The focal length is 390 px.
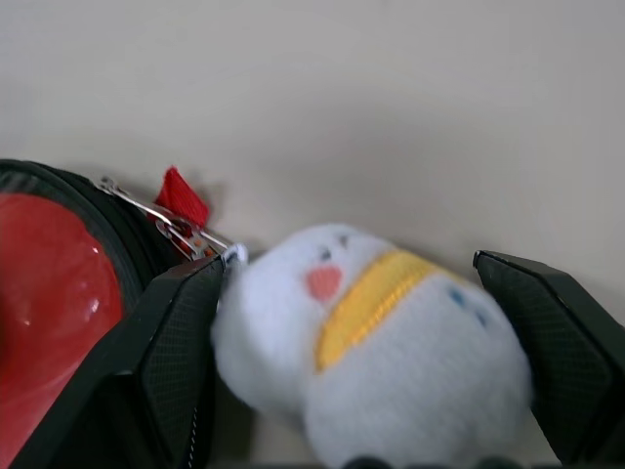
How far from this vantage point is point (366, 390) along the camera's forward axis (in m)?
0.07

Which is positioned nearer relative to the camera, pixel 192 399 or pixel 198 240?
pixel 192 399

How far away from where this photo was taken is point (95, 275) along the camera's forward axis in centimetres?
10.4

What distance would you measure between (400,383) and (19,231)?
113mm

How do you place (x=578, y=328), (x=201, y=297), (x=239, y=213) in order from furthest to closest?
1. (x=239, y=213)
2. (x=201, y=297)
3. (x=578, y=328)

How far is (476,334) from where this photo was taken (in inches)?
2.72

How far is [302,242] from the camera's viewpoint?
0.09 m

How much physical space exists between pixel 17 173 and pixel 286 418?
0.10m

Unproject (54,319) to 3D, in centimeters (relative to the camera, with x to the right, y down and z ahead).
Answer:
(-7.0, 2.4, 10.5)

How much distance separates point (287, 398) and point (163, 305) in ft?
0.10

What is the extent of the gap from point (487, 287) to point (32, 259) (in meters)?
0.12

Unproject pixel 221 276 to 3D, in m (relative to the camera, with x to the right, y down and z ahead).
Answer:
(-0.022, 0.011, 0.097)

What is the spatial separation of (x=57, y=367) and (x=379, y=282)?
90mm

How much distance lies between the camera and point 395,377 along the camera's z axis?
65 millimetres

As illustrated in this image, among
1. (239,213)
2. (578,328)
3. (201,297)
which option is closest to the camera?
(578,328)

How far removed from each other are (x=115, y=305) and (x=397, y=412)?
0.08 meters

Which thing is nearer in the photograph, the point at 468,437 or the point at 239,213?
the point at 468,437

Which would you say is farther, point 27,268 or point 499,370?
point 27,268

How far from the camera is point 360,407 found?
6.4 cm

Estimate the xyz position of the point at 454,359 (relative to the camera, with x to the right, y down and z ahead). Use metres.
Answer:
(0.026, 0.022, 0.067)

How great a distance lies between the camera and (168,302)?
72mm

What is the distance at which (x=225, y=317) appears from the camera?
0.09 metres

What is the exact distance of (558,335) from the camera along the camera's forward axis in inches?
2.71
